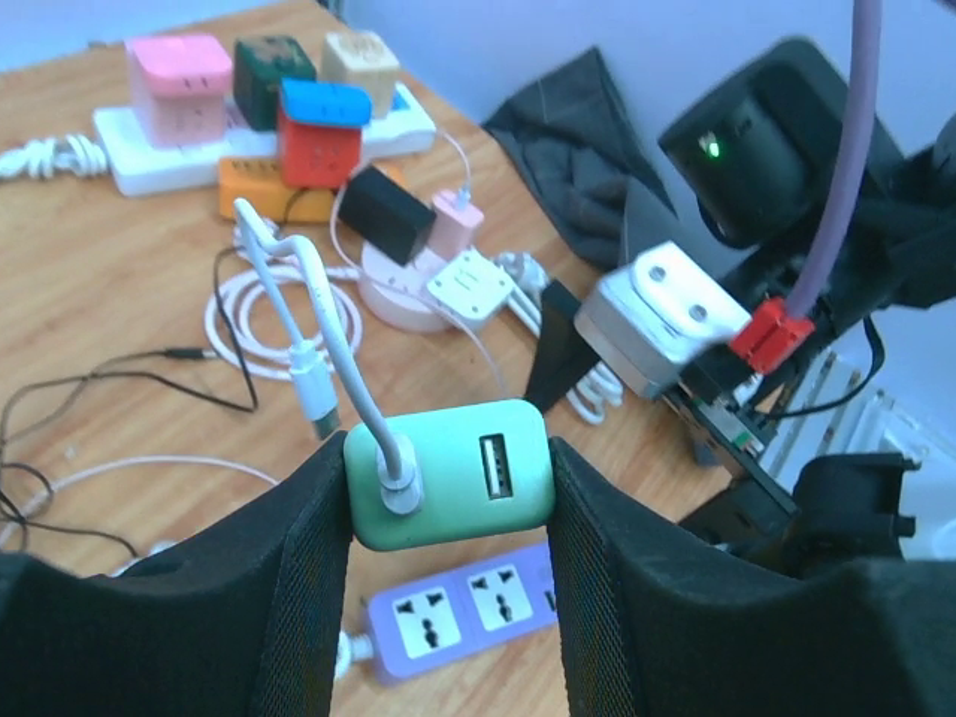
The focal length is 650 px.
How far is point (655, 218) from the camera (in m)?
0.543
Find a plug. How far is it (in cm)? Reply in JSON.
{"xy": [480, 444], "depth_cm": 12.4}
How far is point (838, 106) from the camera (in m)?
0.253
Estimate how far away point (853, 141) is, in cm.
18.7
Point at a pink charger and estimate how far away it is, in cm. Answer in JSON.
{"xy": [179, 66], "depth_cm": 47.0}
